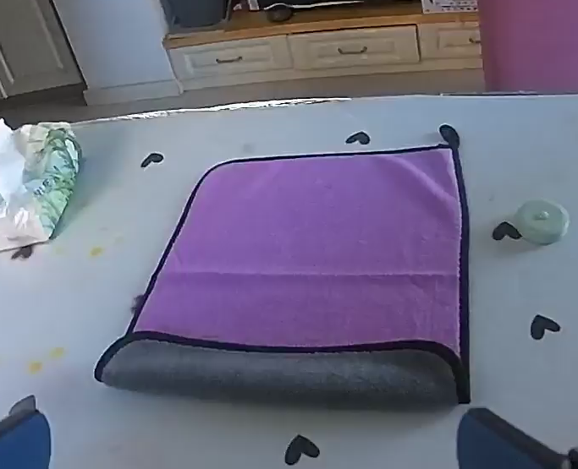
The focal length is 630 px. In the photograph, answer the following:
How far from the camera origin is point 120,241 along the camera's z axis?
2.221 feet

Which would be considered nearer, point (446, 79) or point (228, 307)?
point (228, 307)

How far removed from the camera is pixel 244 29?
2.392 meters

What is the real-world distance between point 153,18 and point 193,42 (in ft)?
0.632

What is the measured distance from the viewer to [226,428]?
0.472 m

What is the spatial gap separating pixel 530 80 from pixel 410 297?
1.667m

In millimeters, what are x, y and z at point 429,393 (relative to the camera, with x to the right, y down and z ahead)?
(103, 115, 442)

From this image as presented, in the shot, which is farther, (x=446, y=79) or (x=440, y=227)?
(x=446, y=79)

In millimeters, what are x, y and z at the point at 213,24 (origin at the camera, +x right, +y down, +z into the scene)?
(-301, -865, 2468)

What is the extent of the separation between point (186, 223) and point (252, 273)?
0.117 m

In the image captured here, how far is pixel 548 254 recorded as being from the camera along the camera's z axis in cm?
53.9

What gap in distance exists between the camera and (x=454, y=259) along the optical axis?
55.4 cm

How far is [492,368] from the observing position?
0.465 meters

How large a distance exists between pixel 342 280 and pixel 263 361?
0.112 meters

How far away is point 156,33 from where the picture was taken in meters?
2.448

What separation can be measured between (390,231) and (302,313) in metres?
0.123

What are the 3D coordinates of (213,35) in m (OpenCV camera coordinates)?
(-0.296, -0.800, 2.431)

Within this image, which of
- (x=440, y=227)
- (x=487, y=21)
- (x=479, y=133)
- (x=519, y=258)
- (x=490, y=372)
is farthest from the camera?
(x=487, y=21)

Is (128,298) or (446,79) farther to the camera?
(446,79)

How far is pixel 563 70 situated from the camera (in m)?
1.887

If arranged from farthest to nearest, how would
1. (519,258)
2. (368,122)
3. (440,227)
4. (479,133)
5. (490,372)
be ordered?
(368,122)
(479,133)
(440,227)
(519,258)
(490,372)

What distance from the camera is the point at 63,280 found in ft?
2.121

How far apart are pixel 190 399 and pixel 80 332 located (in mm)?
152
